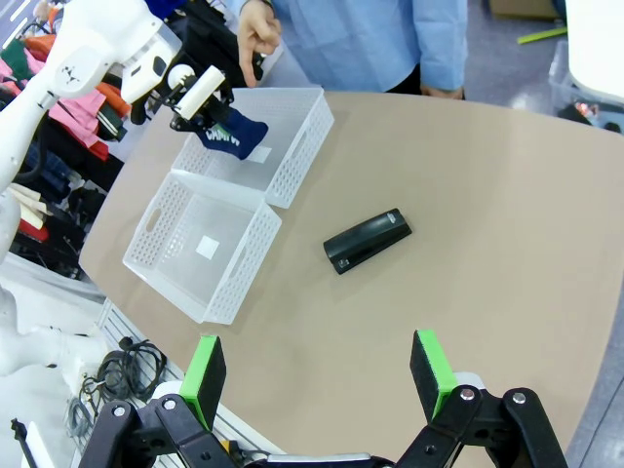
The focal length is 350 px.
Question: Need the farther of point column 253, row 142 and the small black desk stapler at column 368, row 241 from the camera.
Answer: point column 253, row 142

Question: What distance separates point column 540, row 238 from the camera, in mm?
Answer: 384

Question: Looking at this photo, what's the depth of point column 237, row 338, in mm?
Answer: 539

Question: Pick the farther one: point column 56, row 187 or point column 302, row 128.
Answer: point column 56, row 187

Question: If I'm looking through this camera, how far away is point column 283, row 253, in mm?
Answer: 562

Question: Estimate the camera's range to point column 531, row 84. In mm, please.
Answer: 1408

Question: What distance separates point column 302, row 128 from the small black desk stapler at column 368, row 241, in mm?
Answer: 220

